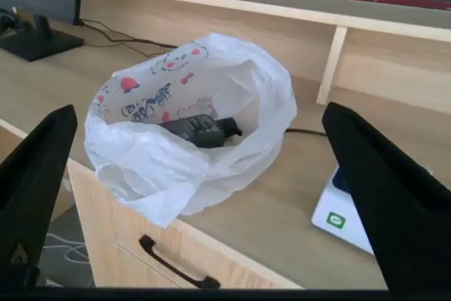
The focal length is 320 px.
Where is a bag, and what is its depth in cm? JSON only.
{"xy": [220, 78], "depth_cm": 51.9}
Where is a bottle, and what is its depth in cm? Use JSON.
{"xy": [206, 132], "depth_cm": 45.7}
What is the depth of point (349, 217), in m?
0.317
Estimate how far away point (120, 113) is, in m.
0.481
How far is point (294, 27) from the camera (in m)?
0.640
